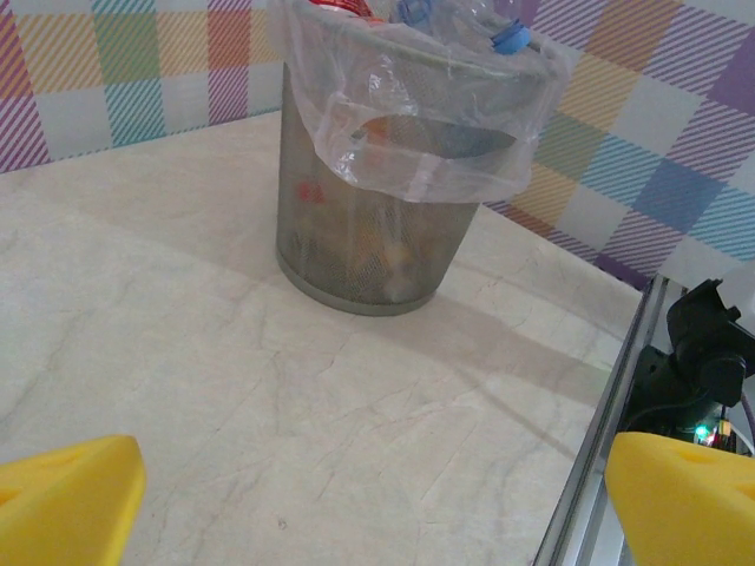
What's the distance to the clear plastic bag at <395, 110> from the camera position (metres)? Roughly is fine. 0.34 m
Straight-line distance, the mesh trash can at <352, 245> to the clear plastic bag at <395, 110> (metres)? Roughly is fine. 0.15 m
